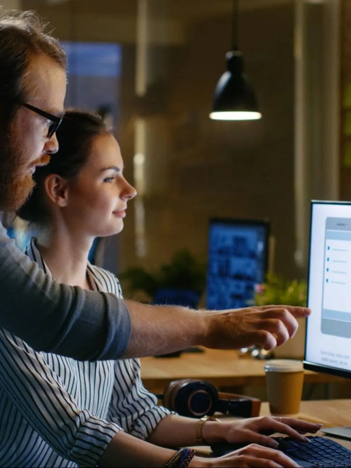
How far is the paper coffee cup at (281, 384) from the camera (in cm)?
205.7
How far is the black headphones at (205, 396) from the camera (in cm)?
198.7
